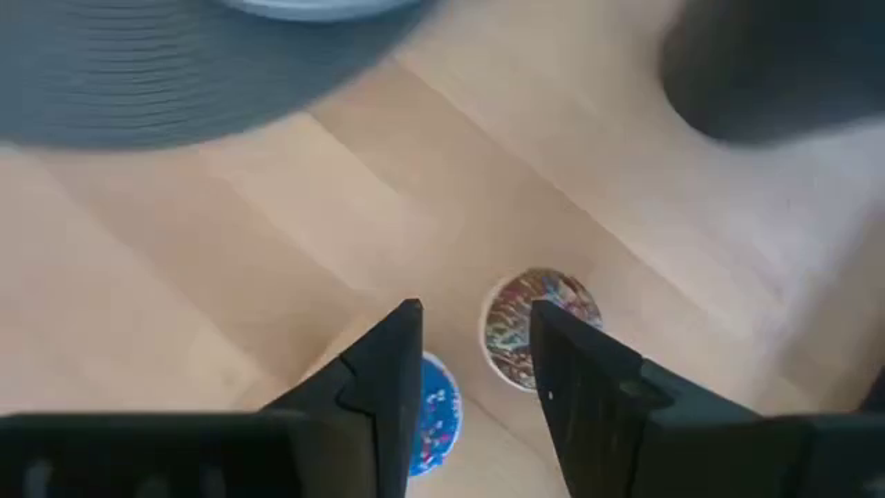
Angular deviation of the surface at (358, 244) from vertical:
90°
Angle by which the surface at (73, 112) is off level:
1°
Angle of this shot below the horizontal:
81°
